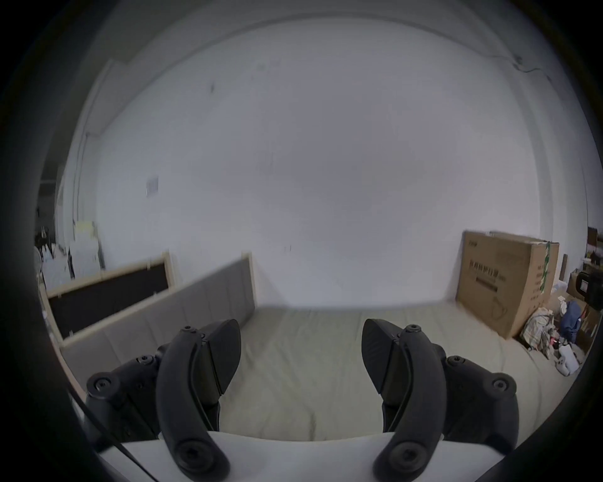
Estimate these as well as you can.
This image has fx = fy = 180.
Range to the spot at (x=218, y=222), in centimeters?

It's roughly 101.9cm from the lens.

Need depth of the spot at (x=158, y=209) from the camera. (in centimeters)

It's 97.5cm away.

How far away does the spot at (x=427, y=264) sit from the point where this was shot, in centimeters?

Estimated at 95.1cm.

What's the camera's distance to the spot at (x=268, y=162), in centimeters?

Roughly 99.0cm.

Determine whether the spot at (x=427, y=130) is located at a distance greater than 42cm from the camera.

yes

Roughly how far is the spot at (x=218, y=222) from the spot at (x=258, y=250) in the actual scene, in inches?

Close to 12.0in.

